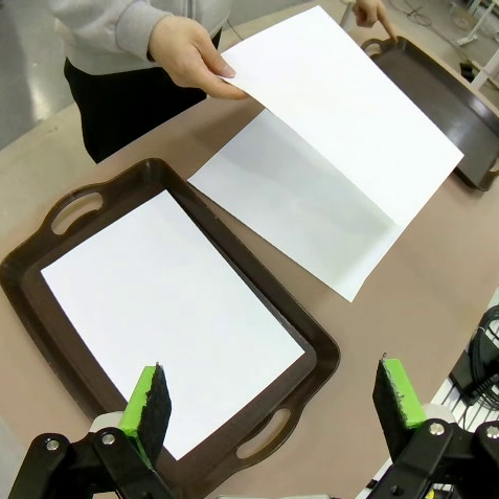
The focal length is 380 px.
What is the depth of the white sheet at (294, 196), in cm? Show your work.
Actual span ≈ 29.9 cm
Opposite edges: (227, 145), (380, 260)
Span in the image = sqrt((380 - 227)^2 + (260 - 145)^2) = 191 px
Depth = focal length * actual span / span in the image = 380 * 29.9 / 191 = 59.5 cm
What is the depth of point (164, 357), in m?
0.44
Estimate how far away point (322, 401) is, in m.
0.46
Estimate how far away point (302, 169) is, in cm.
59.3
